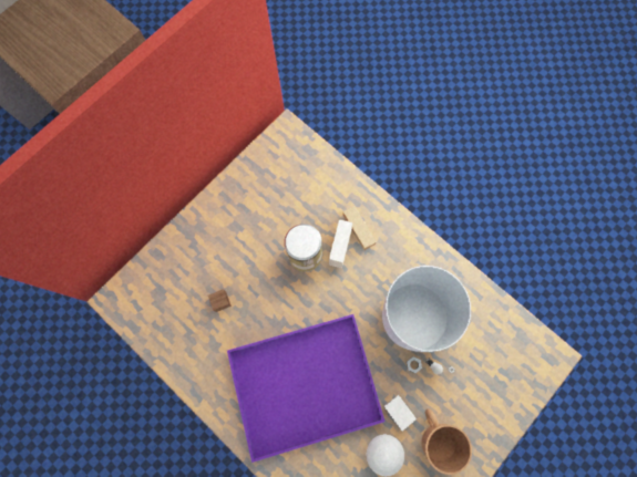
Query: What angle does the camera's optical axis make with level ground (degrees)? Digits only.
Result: 76
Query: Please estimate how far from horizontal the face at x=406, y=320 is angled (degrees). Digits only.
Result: 0
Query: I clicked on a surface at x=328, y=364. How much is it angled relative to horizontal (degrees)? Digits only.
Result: 0
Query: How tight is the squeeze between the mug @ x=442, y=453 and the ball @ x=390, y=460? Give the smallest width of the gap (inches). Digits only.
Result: 1.3
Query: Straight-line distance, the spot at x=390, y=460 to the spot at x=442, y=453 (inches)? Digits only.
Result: 4.7
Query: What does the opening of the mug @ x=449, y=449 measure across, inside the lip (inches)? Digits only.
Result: 2.8
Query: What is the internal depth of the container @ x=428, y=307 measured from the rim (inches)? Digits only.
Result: 6.0
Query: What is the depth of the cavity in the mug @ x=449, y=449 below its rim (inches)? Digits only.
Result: 3.2
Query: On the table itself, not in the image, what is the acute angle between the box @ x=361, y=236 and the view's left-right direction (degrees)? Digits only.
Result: 61
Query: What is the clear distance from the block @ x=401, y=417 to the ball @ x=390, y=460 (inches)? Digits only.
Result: 0.8
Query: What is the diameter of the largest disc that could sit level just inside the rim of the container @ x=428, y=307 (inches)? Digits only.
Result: 5.4
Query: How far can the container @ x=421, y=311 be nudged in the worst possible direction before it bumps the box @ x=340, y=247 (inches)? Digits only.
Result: 4.0
